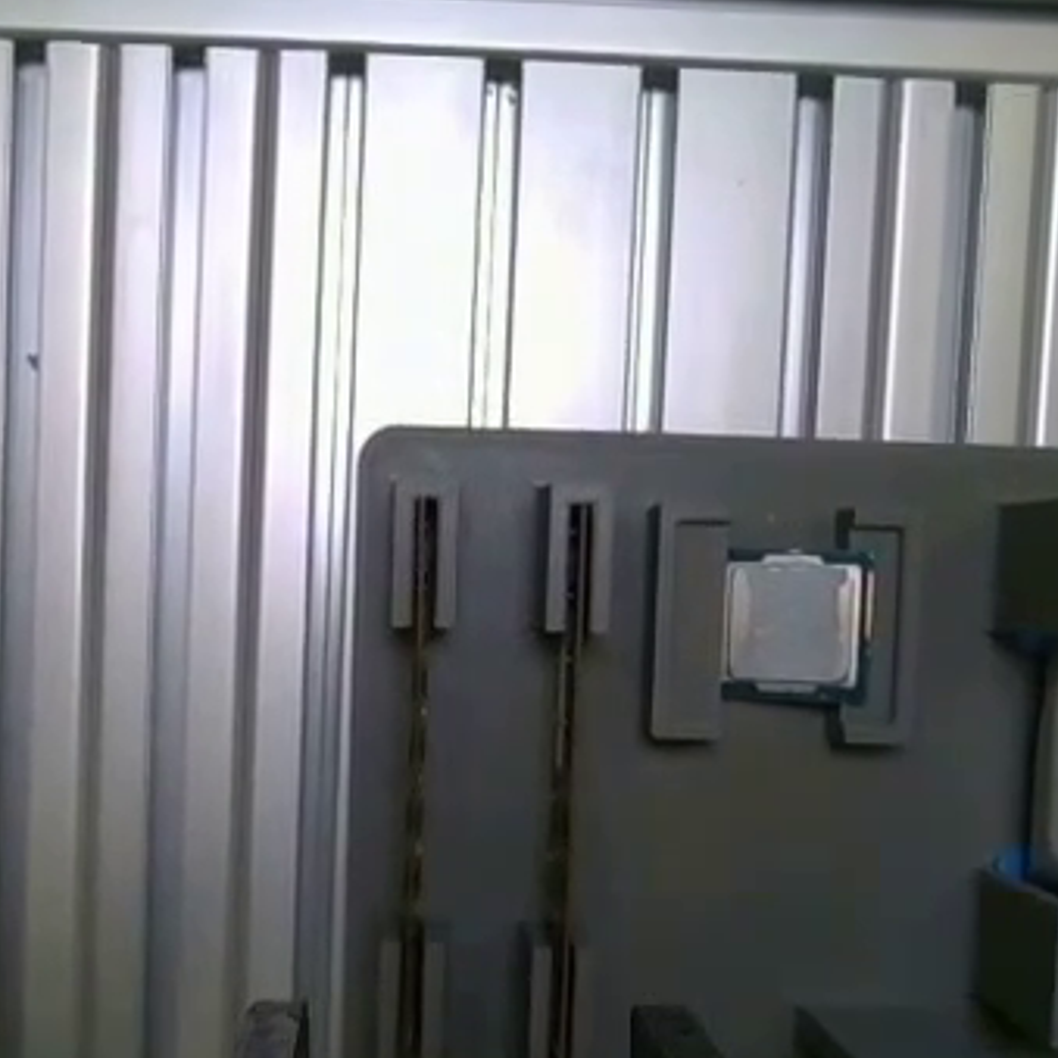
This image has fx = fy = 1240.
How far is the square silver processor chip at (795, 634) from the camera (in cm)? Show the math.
True size: about 3.4 cm
Edge pixels: (793, 694), (798, 553)
Apparent size = sqrt((798 - 793)^2 + (694 - 553)^2) = 141 px
Depth = focal length * true size / apparent size = 1240 * 3.4 / 141 = 29.9 cm
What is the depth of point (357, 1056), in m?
0.314
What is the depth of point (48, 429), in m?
0.310
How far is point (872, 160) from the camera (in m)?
0.306
